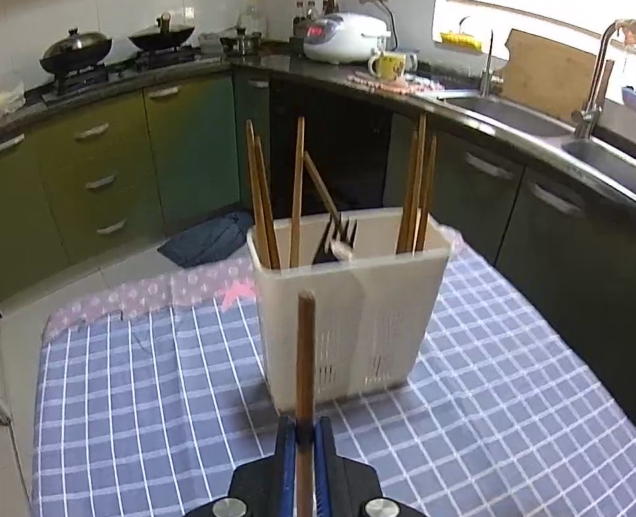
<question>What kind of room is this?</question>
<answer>A kitchen</answer>
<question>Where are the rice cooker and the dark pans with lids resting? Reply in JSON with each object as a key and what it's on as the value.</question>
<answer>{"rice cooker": "countertop", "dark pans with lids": "stove"}</answer>
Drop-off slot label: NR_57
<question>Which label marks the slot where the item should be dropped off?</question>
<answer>NR_57</answer>
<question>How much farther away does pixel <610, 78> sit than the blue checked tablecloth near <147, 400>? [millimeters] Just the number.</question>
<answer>605</answer>
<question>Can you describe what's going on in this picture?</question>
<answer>A gripper holds a wooden stick upright in front of a pale plastic holder of chopsticks and a dark fork on a checked cloth, with kitchen counters, a stove and a sink behind.</answer>
